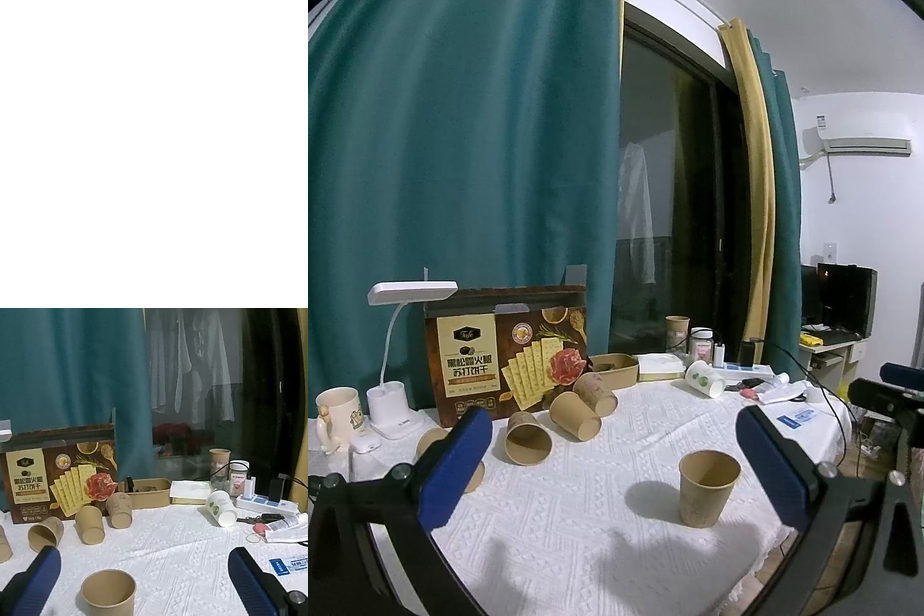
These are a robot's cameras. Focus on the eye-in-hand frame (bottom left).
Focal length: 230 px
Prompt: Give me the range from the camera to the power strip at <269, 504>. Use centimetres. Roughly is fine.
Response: 62 centimetres.

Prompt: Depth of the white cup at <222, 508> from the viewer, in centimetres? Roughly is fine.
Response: 57 centimetres.

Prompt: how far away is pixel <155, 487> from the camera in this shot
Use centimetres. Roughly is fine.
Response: 79 centimetres.

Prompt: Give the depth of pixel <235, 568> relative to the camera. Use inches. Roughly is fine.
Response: 4 inches.

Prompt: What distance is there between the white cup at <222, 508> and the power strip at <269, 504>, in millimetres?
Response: 176 millimetres.

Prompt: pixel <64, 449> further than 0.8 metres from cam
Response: No.

